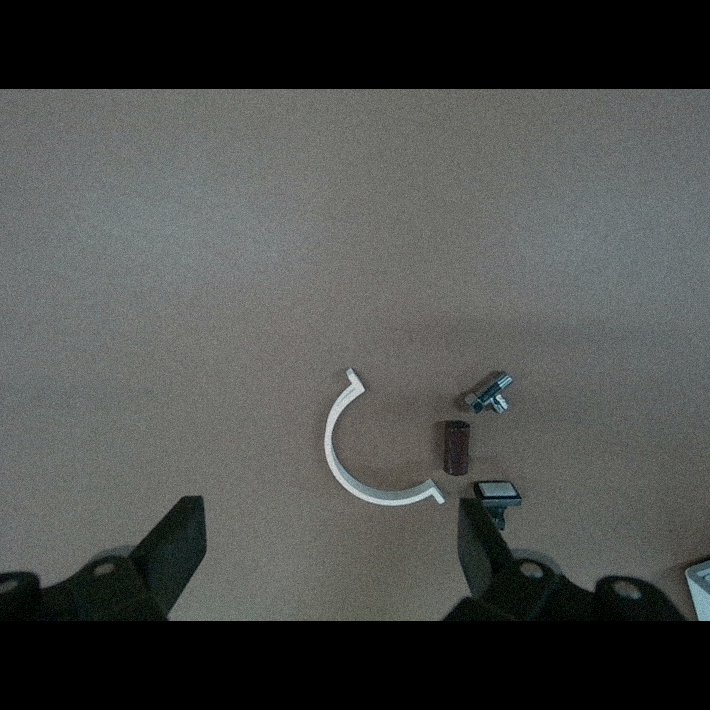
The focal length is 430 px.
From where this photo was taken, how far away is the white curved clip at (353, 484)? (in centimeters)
Approximately 52.6 centimetres

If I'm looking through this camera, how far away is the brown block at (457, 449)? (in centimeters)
Approximately 51.1 centimetres

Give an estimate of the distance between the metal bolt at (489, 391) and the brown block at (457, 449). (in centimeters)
Approximately 7.8 centimetres

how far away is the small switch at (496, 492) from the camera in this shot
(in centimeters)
Approximately 52.5 centimetres

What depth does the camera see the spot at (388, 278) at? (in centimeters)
Approximately 49.2 centimetres

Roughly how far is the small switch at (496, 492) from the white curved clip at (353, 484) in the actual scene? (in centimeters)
Approximately 17.6 centimetres

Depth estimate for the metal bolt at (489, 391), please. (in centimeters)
Approximately 50.5 centimetres

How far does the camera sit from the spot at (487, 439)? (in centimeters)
Approximately 53.5 centimetres

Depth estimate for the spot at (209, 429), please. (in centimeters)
Approximately 52.2 centimetres

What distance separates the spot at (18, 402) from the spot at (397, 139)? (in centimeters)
Approximately 53.7 centimetres

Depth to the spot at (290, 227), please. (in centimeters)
Approximately 47.8 centimetres

